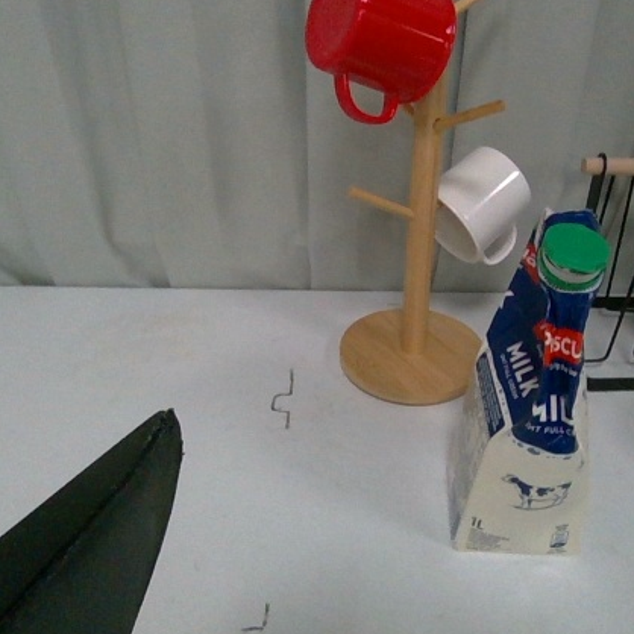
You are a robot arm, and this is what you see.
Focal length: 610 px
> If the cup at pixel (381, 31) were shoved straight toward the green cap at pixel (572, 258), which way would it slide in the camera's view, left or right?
right
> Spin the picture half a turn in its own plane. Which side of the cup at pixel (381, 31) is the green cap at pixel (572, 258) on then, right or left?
left
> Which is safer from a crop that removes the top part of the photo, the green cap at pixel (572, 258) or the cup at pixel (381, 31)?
the green cap
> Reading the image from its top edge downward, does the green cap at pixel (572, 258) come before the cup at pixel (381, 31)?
no
